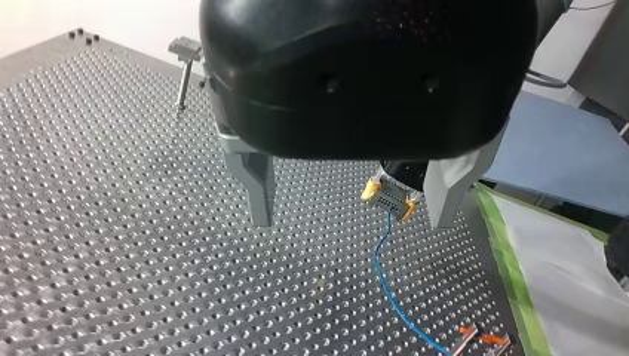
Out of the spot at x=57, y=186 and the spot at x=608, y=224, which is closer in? the spot at x=57, y=186
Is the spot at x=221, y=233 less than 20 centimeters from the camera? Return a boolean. false
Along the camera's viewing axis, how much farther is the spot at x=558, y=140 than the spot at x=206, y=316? 74.2 centimeters
